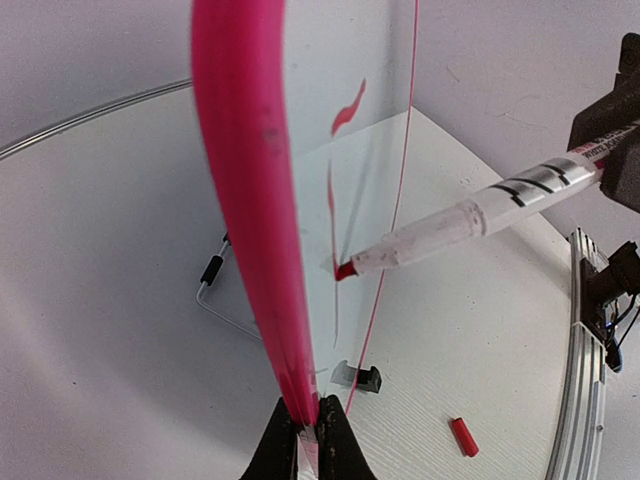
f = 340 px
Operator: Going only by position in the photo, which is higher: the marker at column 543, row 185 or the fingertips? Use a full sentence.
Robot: In the photo, the marker at column 543, row 185 appears higher than the fingertips.
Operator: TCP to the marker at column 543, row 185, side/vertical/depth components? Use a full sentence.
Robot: To touch the marker at column 543, row 185, the robot must shift its gripper 5.3cm right, 6.9cm up and 0.2cm forward.
